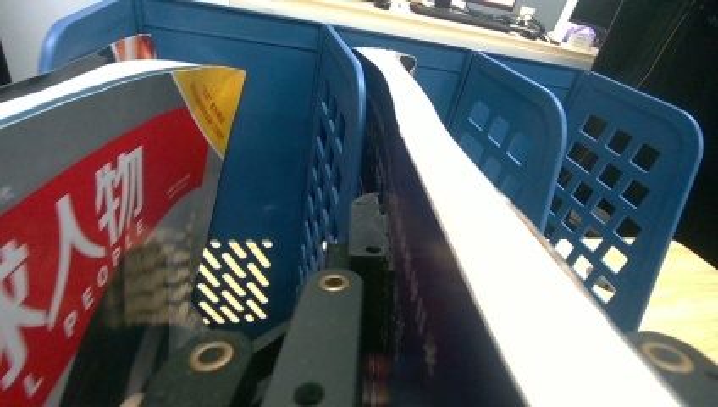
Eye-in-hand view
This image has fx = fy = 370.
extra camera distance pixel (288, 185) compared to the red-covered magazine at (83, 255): 122 mm.
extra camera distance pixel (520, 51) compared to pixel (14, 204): 1411 mm.
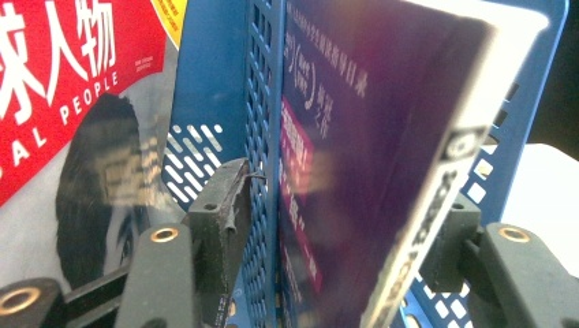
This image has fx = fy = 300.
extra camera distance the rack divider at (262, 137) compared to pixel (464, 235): 94 mm.
